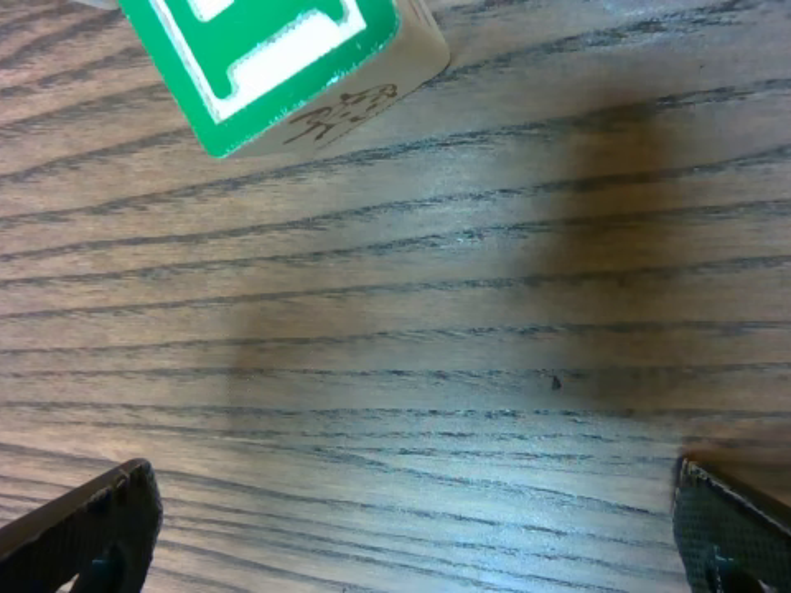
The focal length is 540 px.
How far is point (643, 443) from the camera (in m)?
0.098
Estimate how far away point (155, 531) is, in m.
0.095
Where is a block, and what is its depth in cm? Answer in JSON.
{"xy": [284, 68], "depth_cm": 6.3}
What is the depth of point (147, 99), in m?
0.103
